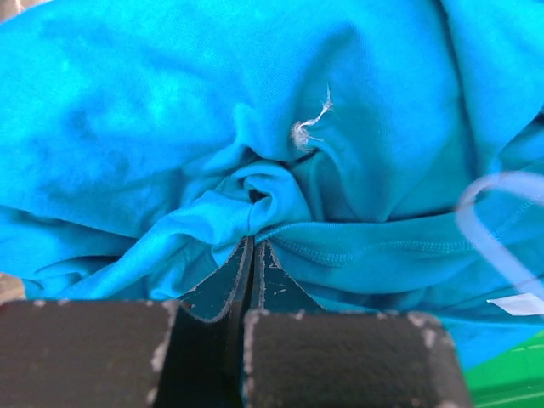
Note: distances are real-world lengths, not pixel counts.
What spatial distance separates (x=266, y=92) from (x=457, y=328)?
0.173 m

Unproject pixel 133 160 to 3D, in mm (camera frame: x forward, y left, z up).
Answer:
(137, 57, 19)

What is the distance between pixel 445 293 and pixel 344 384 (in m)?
0.191

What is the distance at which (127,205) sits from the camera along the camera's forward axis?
15.1cm

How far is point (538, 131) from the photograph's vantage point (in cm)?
13.5

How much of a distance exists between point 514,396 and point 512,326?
55 mm

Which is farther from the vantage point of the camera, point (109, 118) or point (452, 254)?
point (452, 254)

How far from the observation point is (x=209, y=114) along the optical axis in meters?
0.129

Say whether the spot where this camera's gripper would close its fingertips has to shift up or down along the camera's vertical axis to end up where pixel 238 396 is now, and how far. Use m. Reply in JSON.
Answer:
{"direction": "down", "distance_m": 0.026}

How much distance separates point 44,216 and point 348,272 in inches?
5.42

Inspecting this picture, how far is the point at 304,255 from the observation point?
0.156m

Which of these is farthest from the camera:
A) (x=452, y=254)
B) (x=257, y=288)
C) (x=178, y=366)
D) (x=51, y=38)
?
(x=452, y=254)

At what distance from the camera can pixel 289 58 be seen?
0.109 m

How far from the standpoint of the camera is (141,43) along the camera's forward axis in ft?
0.364

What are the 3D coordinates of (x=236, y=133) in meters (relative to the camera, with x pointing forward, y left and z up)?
(0.134, 0.014, 0.029)

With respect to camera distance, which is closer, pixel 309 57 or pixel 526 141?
pixel 309 57

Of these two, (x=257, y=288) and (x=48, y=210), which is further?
(x=48, y=210)

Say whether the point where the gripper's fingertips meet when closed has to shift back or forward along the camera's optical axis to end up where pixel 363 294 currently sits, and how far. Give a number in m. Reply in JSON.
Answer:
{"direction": "forward", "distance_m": 0.029}

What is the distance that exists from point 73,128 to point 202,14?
6.1cm

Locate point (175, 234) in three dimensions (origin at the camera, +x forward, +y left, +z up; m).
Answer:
(0.139, 0.040, -0.012)

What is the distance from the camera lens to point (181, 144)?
0.135 m

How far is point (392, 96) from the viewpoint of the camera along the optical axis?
4.51 inches

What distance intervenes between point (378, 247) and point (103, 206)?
0.129 meters

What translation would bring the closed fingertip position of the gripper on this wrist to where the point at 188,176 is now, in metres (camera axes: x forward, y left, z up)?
(0.003, 0.032, 0.031)

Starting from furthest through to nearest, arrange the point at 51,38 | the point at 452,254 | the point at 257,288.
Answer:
the point at 452,254, the point at 51,38, the point at 257,288

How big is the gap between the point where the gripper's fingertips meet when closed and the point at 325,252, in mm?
33

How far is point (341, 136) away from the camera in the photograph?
5.14 inches
